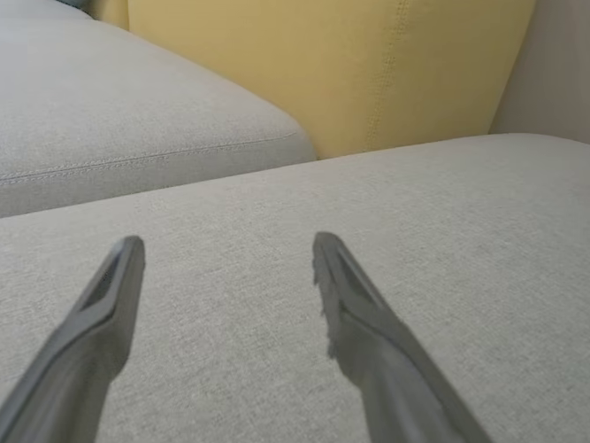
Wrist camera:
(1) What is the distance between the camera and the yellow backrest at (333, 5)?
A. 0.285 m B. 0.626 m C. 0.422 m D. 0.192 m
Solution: B
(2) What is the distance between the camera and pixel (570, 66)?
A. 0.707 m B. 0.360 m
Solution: A
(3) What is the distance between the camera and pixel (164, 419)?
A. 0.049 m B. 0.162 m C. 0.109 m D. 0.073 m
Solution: B
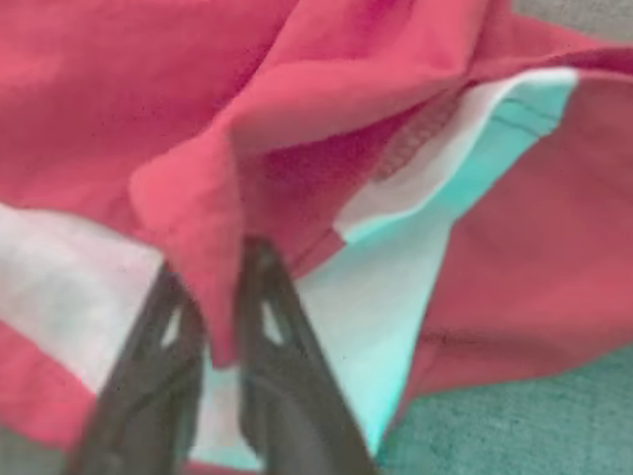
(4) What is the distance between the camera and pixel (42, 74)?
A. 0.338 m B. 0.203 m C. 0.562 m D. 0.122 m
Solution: D
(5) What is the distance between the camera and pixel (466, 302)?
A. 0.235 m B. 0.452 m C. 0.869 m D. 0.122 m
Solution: D
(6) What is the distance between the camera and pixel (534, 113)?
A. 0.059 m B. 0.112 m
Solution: B
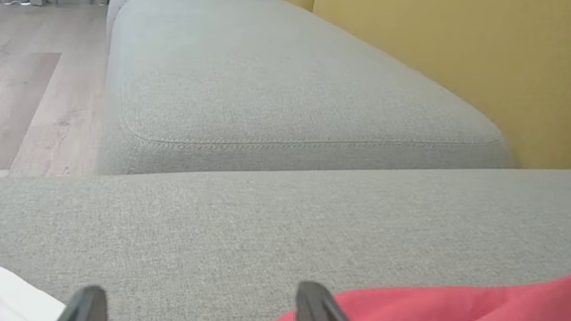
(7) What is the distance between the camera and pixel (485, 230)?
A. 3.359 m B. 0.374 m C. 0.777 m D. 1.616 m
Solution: B
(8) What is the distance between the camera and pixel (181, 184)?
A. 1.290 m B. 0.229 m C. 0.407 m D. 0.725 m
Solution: C
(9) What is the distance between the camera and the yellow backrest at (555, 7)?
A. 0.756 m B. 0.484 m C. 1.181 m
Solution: A
